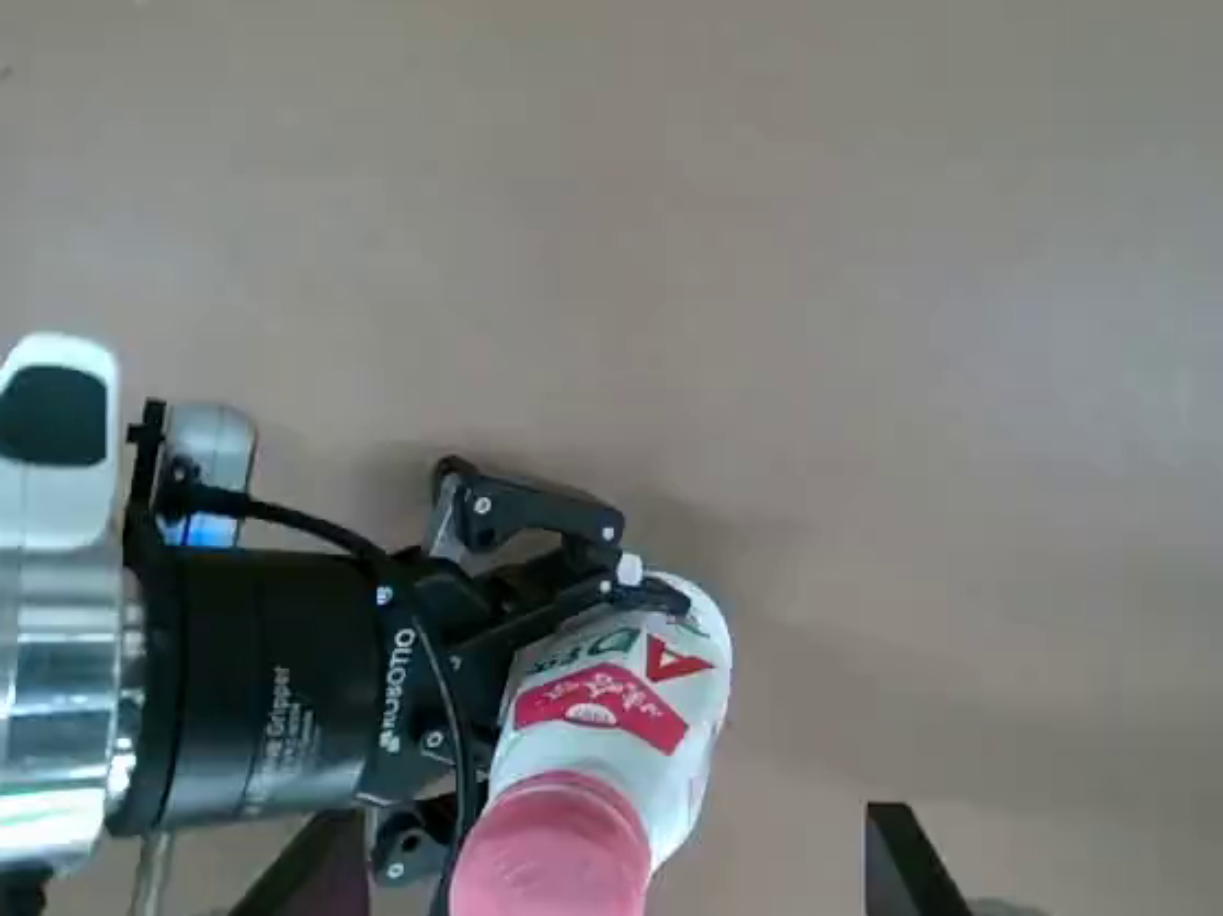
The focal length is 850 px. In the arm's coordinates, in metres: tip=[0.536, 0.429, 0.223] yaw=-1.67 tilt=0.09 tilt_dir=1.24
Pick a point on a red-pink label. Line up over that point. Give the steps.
Red-pink label: pixel (606, 697)
Going straight down, the gripper lands at: (674, 651)
Gap right in the image: about -0.016 m
Gap up in the image: about -0.004 m
Image right, in the arm's axes = (cos(yaw), sin(yaw)) = (cos(-1.67), sin(-1.67)) = (-0.099, -0.995)
Image up, in the arm's axes = (-sin(yaw), cos(yaw)) = (0.995, -0.099)
Move = gap right * image right + gap up * image up = -0.016 * (-0.099, -0.995) + (-0.004) * (0.995, -0.099) = (-0.002, 0.016) m
Goal = tip + move = (0.536, 0.429) + (-0.002, 0.016) = (0.534, 0.445) m
Distance to move = sqrt((-0.002)^2 + 0.016^2) = 0.016 m
Already lined up (within 0.02 m)? 0.016 < 0.02, so yes
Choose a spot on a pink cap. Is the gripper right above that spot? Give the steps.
Pink cap: pixel (551, 873)
Going straight down, the gripper lands at: (674, 651)
Gap right in the image: about -0.019 m
Gap up in the image: about -0.024 m
Image right, in the arm's axes = (cos(yaw), sin(yaw)) = (cos(-1.67), sin(-1.67)) = (-0.099, -0.995)
Image up, in the arm's axes = (-sin(yaw), cos(yaw)) = (0.995, -0.099)
Move = gap right * image right + gap up * image up = -0.019 * (-0.099, -0.995) + (-0.024) * (0.995, -0.099) = (-0.022, 0.021) m
Goal = tip + move = (0.536, 0.429) + (-0.022, 0.021) = (0.514, 0.450) m
Distance to move = sqrt((-0.022)^2 + 0.021^2) = 0.030 m
Lined up (within 0.02 m)? 0.030 >= 0.02, so no
